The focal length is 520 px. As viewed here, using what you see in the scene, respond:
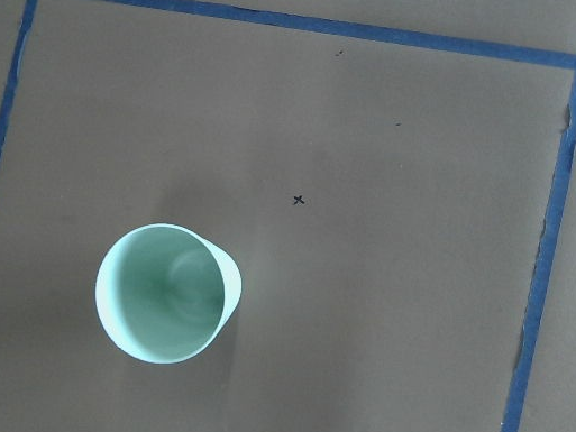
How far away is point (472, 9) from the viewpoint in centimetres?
35.6

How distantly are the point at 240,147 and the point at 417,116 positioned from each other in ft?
0.404

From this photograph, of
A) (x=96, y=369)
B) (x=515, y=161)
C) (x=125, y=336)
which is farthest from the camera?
(x=96, y=369)

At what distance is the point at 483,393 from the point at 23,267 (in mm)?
338

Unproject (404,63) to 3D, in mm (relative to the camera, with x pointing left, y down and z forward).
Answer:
(-80, -104, 359)

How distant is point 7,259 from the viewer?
38.6cm

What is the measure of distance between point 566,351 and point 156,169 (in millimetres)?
302

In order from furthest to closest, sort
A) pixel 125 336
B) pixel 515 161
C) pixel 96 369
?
1. pixel 96 369
2. pixel 515 161
3. pixel 125 336

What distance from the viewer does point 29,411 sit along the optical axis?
37.4cm

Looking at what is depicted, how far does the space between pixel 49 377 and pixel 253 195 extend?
0.659 ft

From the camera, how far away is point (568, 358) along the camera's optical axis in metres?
0.333

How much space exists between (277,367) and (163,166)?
165mm

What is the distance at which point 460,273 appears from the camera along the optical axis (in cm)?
34.5

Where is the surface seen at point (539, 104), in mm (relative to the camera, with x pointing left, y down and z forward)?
(-165, -73, 346)

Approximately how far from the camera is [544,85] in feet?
1.139

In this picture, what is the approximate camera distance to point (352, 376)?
34.8 cm

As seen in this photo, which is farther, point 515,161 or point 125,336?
point 515,161

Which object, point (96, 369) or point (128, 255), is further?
point (96, 369)

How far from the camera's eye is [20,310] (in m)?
0.381

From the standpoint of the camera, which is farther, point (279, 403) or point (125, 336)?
point (279, 403)

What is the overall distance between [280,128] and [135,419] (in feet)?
0.758

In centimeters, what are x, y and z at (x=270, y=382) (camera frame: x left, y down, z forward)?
(1.2, 11.5, 35.4)

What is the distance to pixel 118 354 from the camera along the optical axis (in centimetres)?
36.9
